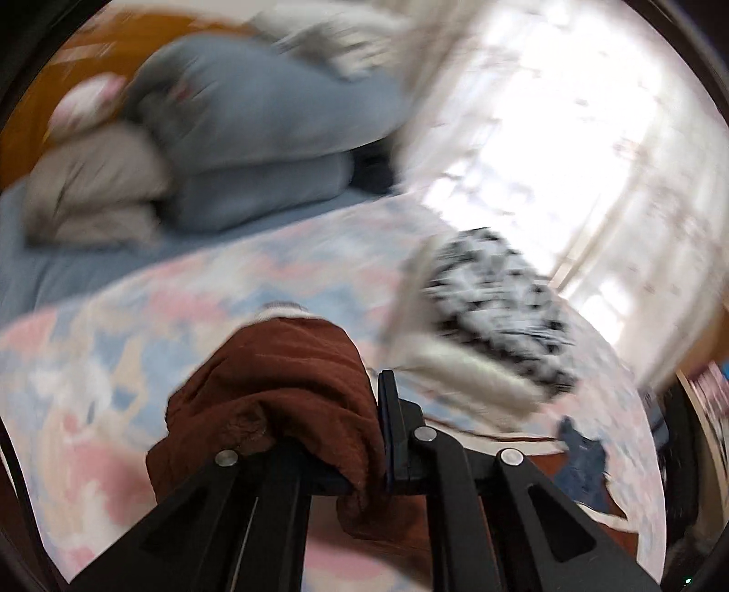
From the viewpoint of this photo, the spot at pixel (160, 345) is 276 millimeters away.
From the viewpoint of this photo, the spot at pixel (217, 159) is 359 millimeters away.
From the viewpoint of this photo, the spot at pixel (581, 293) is 1113 millimeters away.
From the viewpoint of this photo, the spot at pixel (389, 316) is 520 millimeters away.
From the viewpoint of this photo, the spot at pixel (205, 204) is 432 millimeters away.
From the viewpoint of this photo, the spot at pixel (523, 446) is 372 millimeters away.
